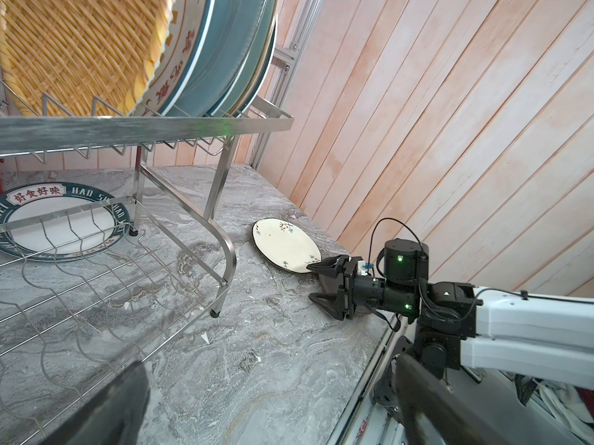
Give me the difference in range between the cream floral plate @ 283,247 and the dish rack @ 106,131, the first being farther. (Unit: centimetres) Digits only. 56.5
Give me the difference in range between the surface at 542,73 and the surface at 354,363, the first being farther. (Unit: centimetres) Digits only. 11.6
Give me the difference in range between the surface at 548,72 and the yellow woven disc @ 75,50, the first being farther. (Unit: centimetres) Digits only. 43.7
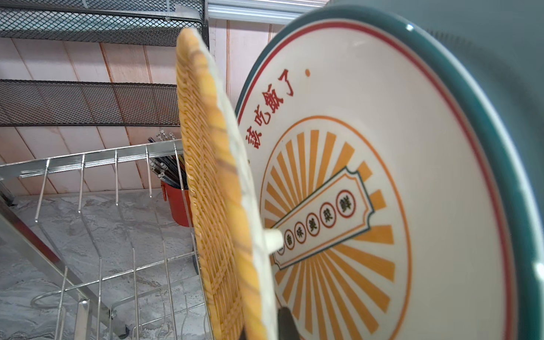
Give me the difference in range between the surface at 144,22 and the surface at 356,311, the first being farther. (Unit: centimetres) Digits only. 19.0
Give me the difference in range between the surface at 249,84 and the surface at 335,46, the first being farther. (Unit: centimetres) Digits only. 6.3
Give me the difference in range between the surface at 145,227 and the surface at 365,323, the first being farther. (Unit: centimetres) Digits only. 41.5
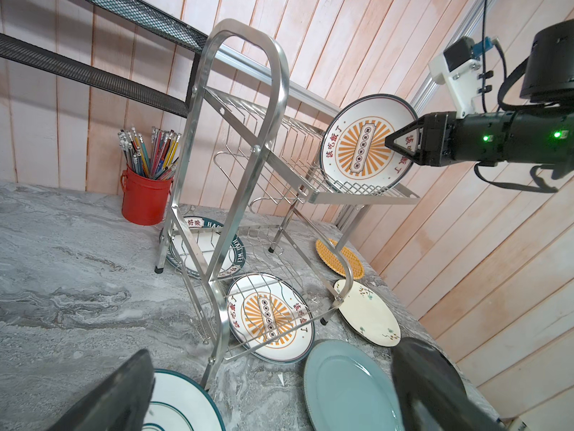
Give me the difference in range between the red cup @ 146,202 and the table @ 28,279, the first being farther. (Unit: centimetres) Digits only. 16.9
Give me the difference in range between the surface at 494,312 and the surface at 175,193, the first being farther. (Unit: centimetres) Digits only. 30.5
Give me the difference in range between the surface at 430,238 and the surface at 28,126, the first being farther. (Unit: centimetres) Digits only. 38.3
